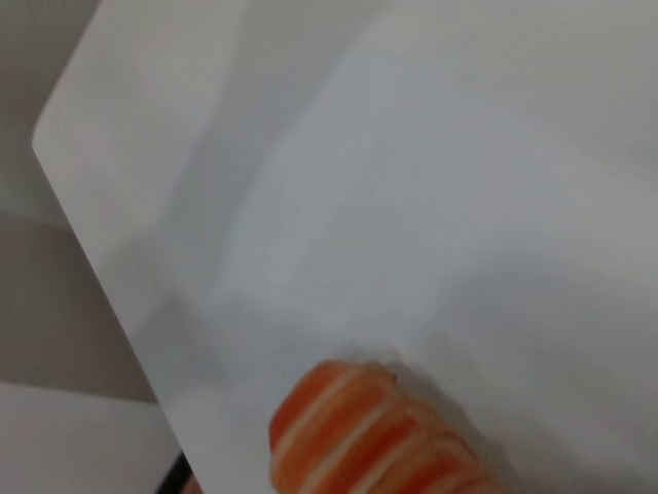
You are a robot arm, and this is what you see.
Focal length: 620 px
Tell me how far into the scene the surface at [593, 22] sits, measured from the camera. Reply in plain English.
23.2 centimeters or so.
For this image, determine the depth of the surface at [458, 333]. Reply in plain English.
I'd say 24.0 centimeters.
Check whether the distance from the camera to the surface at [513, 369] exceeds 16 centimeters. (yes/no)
Yes.
